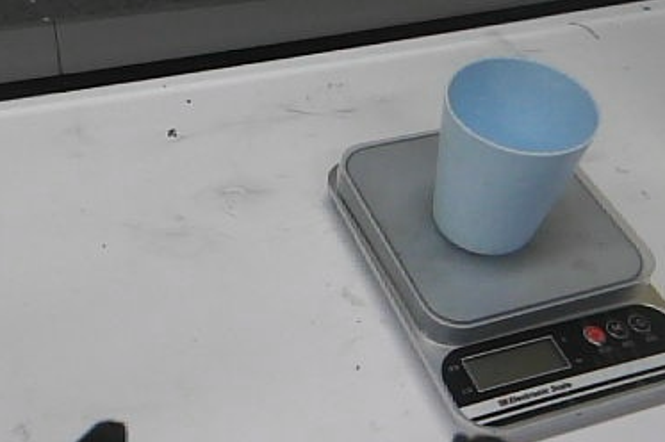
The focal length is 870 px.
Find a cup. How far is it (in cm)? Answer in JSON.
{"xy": [519, 122], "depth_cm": 45.9}
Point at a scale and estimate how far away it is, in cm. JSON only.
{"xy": [548, 337], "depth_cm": 45.9}
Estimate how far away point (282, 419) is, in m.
0.437
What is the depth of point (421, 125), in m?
0.605
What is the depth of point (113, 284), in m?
0.485
